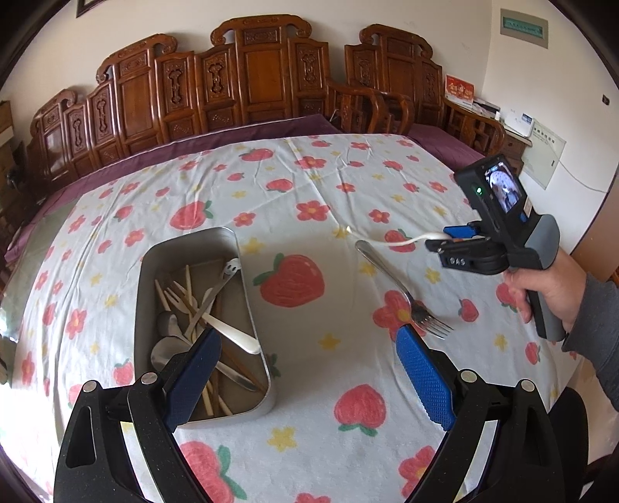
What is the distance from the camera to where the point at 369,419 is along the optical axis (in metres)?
0.183

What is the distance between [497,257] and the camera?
0.557 feet

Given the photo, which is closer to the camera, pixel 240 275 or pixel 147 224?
pixel 240 275

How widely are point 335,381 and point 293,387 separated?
4.1cm

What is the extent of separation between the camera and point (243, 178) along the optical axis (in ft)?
1.466

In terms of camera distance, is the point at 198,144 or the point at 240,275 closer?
the point at 240,275

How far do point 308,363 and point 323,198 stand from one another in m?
0.278

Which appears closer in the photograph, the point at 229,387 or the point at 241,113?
the point at 229,387

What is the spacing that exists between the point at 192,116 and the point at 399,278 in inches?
48.99

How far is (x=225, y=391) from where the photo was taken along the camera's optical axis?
19.6 cm

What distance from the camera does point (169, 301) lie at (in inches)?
9.75

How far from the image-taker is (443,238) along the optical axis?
0.994 feet

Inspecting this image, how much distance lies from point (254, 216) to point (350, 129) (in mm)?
784

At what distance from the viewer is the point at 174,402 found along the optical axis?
6.3cm

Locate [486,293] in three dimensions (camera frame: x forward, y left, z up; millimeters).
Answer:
(273, -258, -44)

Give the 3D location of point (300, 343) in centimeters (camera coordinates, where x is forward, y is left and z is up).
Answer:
(23.5, 0.9, -8.3)

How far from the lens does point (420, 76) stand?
1.029 m
